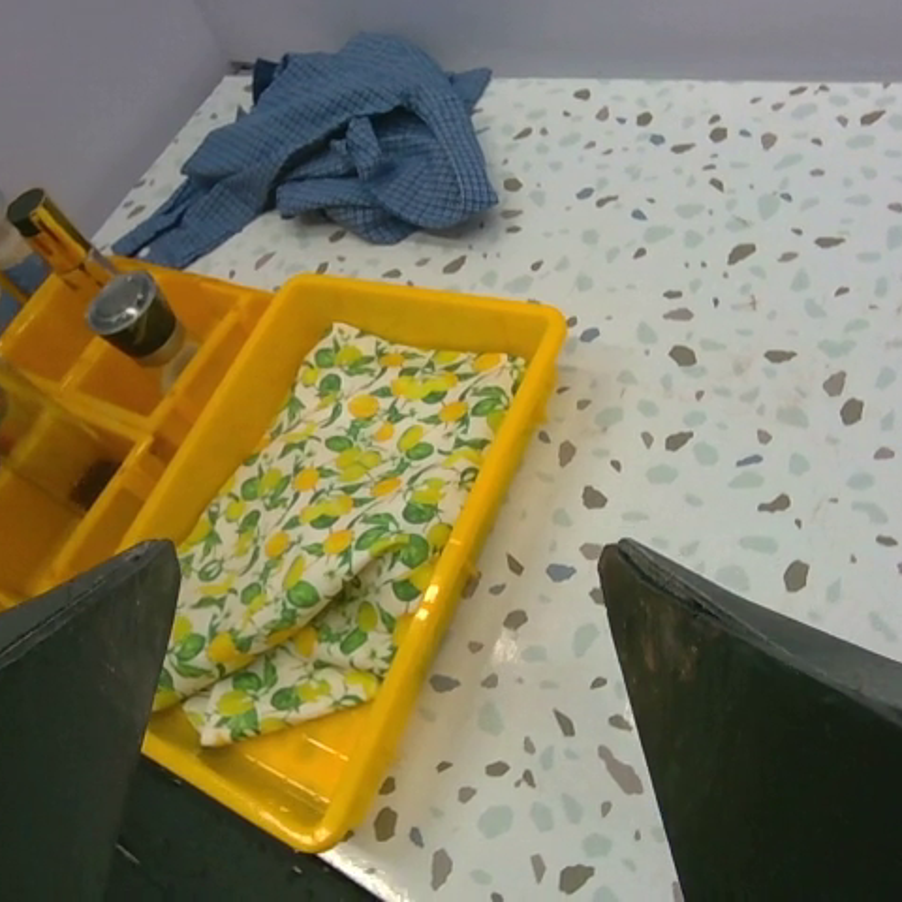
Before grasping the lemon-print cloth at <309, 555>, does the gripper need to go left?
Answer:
yep
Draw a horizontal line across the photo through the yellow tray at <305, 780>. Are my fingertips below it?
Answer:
Nope.
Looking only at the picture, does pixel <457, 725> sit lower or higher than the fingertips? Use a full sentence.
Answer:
In the picture, pixel <457, 725> appears lower than the fingertips.
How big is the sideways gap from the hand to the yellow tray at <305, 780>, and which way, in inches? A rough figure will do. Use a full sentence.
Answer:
The lateral move that lines the hand up with the yellow tray at <305, 780> is 2 in to the left.
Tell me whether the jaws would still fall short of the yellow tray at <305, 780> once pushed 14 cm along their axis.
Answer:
nope
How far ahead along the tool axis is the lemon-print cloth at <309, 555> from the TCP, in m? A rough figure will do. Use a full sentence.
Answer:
Measured along the approach axis, the fingertips are short of the lemon-print cloth at <309, 555> by 0.18 m.
